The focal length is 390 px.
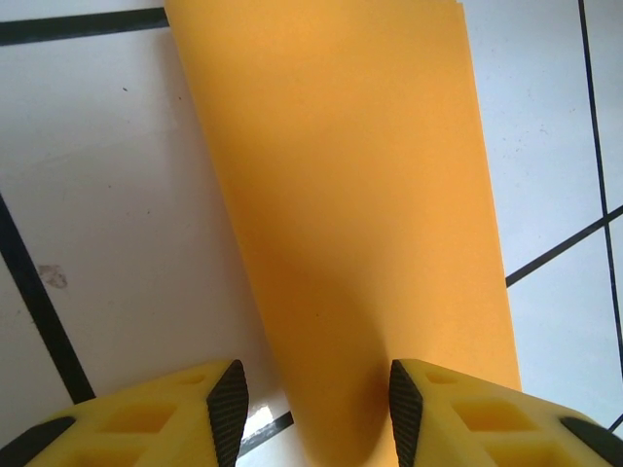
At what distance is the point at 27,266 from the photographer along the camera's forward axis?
0.238 feet

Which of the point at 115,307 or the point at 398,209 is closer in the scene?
the point at 115,307

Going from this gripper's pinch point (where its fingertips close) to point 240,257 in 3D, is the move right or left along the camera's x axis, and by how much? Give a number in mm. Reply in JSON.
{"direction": "left", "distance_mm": 18}

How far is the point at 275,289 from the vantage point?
91mm

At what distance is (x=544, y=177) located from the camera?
0.14 metres

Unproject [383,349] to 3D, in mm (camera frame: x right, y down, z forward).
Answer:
(20, 31, 105)

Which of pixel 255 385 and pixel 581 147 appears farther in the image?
pixel 581 147

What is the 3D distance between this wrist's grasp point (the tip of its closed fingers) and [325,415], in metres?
0.01

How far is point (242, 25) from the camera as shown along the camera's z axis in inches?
3.18

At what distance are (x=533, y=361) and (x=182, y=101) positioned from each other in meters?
0.15

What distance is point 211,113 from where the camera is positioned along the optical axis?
82mm

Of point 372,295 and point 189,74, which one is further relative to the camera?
point 372,295

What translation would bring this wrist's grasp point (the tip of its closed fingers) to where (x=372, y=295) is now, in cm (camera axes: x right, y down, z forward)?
(1.5, -1.8, 0.9)

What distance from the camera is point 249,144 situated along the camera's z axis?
8.4 cm

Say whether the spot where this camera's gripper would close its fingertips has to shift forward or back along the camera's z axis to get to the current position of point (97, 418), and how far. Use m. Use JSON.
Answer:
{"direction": "back", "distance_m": 0.030}

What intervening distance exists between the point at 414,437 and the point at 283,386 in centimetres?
3.6

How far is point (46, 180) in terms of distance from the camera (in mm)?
73

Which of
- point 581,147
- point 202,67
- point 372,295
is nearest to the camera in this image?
point 202,67

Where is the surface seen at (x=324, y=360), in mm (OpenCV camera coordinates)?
(4, 31, 97)

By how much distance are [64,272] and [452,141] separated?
4.21 inches

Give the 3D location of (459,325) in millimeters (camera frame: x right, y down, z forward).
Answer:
(48, 29, 123)

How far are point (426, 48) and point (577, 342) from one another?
0.457ft

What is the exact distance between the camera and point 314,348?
96 mm

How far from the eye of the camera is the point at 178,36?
0.08 m

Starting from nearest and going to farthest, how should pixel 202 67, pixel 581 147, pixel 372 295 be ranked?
1. pixel 202 67
2. pixel 372 295
3. pixel 581 147

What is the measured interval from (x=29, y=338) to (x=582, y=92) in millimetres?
197

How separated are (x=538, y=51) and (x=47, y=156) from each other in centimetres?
15.7
